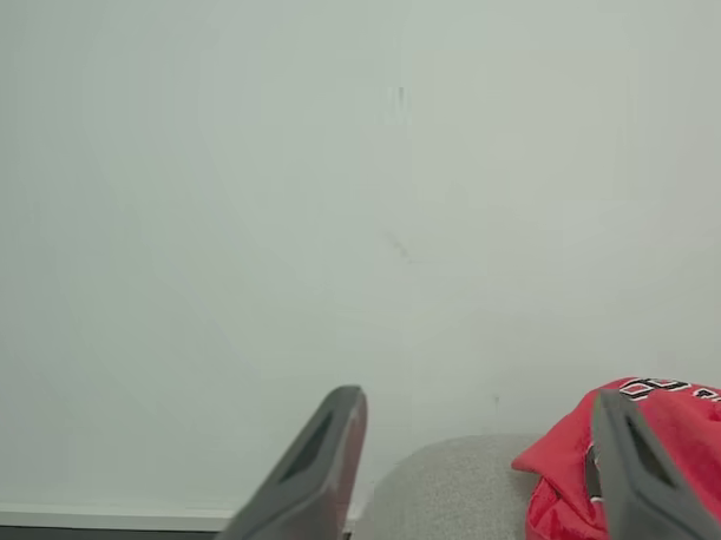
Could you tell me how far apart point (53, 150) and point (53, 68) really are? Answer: 74 mm
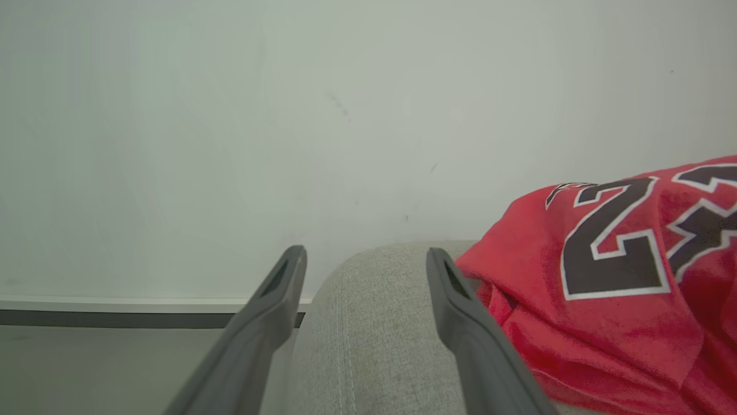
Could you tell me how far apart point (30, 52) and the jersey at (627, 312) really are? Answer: 646 mm
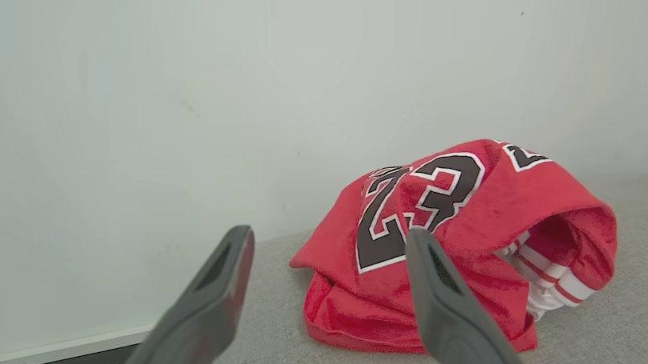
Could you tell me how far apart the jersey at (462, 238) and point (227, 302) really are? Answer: 154 mm
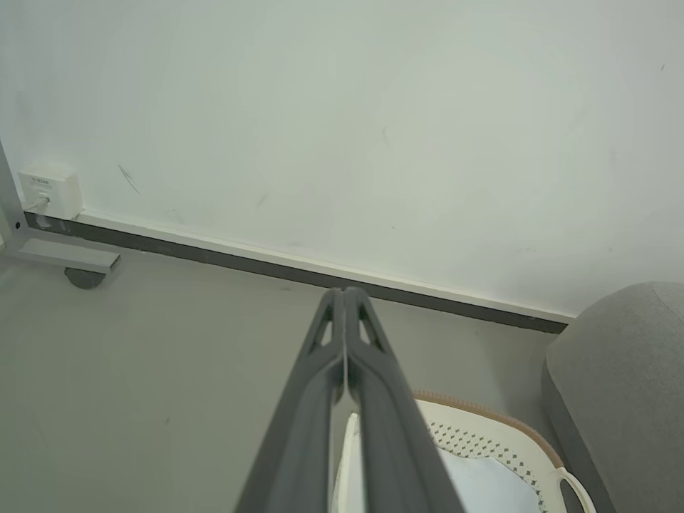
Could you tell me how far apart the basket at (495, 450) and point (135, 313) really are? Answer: 663 mm
